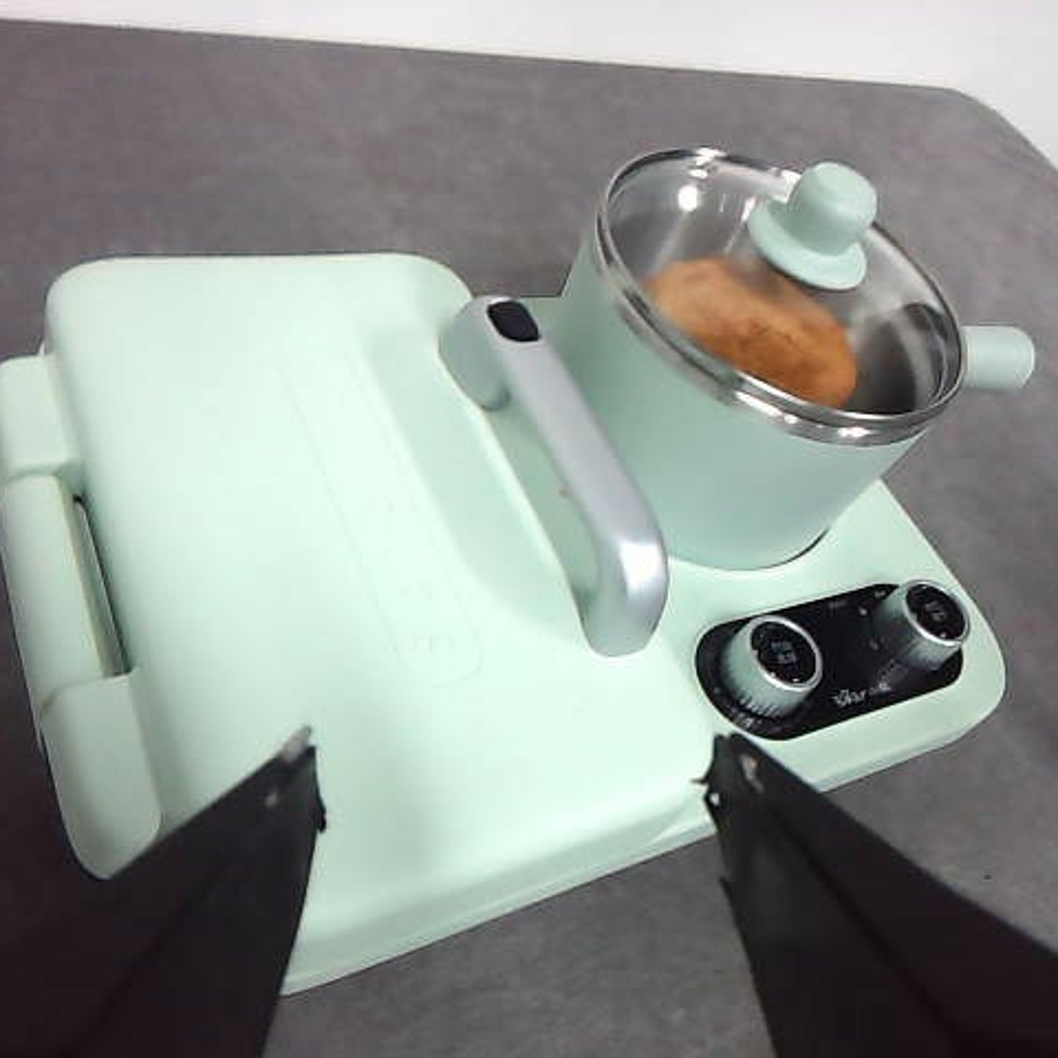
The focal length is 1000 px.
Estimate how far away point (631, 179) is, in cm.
40.7
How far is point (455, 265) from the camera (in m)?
0.574
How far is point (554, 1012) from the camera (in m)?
0.340
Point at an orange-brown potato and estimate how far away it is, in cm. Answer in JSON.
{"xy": [750, 327], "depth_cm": 38.5}
